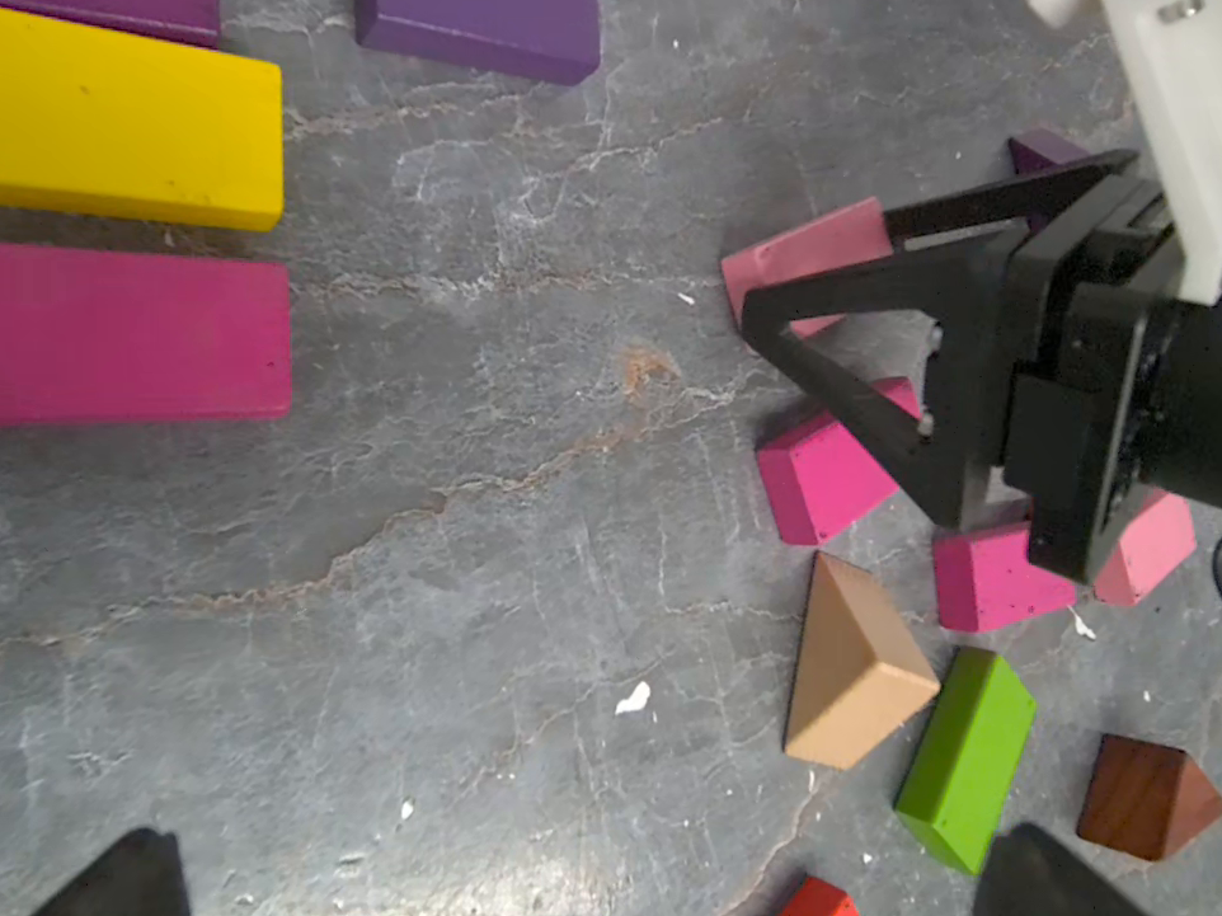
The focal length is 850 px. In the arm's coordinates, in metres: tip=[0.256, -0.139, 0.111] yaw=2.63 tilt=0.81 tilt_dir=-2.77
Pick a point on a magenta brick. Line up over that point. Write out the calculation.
Magenta brick: at (100, 329)
Going straight down, the gripper lands at: (303, 689)
Gap right in the picture ~ -0.043 m
Gap up in the picture ~ 0.066 m
Picture right, in the arm's axes = (cos(yaw), sin(yaw)) = (cos(2.63), sin(2.63)) = (-0.872, 0.490)
Picture up, in the arm's axes = (-sin(yaw), cos(yaw)) = (-0.490, -0.872)
Move = gap right * picture right + gap up * picture up = -0.043 * (-0.872, 0.490) + 0.066 * (-0.490, -0.872) = (0.005, -0.079) m
Goal = tip + move = (0.256, -0.139) + (0.005, -0.079) = (0.261, -0.218) m
Distance to move = sqrt(0.005**2 + (-0.079)**2) = 0.079 m
Lined up already (within 0.02 m)? 0.079 >= 0.02, so no
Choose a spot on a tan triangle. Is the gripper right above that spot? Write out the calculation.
Tan triangle: at (856, 668)
Going straight down, the gripper lands at: (303, 689)
Gap right in the picture ~ 0.145 m
Gap up in the picture ~ -0.007 m (as if seen from straight overhead; perspective puts the point's pixel above the landing spot)
Picture right, in the arm's axes = (cos(yaw), sin(yaw)) = (cos(2.63), sin(2.63)) = (-0.872, 0.490)
Picture up, in the arm's axes = (-sin(yaw), cos(yaw)) = (-0.490, -0.872)
Move = gap right * picture right + gap up * picture up = 0.145 * (-0.872, 0.490) + (-0.007) * (-0.490, -0.872) = (-0.123, 0.077) m
Goal = tip + move = (0.256, -0.139) + (-0.123, 0.077) = (0.133, -0.062) m
Distance to move = sqrt((-0.123)**2 + 0.077**2) = 0.145 m
Lined up (within 0.02 m)? 0.145 >= 0.02, so no
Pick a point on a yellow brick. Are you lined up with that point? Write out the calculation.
Yellow brick: at (97, 109)
Going straight down, the gripper lands at: (303, 689)
Gap right in the picture ~ -0.046 m
Gap up in the picture ~ 0.105 m
Picture right, in the arm's axes = (cos(yaw), sin(yaw)) = (cos(2.63), sin(2.63)) = (-0.872, 0.490)
Picture up, in the arm's axes = (-sin(yaw), cos(yaw)) = (-0.490, -0.872)
Move = gap right * picture right + gap up * picture up = -0.046 * (-0.872, 0.490) + 0.105 * (-0.490, -0.872) = (-0.011, -0.114) m
Goal = tip + move = (0.256, -0.139) + (-0.011, -0.114) = (0.245, -0.253) m
Distance to move = sqrt((-0.011)**2 + (-0.114)**2) = 0.115 m
Lined up (within 0.02 m)? 0.115 >= 0.02, so no
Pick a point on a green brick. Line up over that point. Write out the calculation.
Green brick: at (964, 754)
Going straight down, the gripper lands at: (303, 689)
Gap right in the picture ~ 0.204 m
Gap up in the picture ~ -0.038 m
Picture right, in the arm's axes = (cos(yaw), sin(yaw)) = (cos(2.63), sin(2.63)) = (-0.872, 0.490)
Picture up, in the arm's axes = (-sin(yaw), cos(yaw)) = (-0.490, -0.872)
Move = gap right * picture right + gap up * picture up = 0.204 * (-0.872, 0.490) + (-0.038) * (-0.490, -0.872) = (-0.159, 0.133) m
Goal = tip + move = (0.256, -0.139) + (-0.159, 0.133) = (0.097, -0.006) m
Distance to move = sqrt((-0.159)**2 + 0.133**2) = 0.207 m
Lined up already (within 0.02 m)? 0.207 >= 0.02, so no
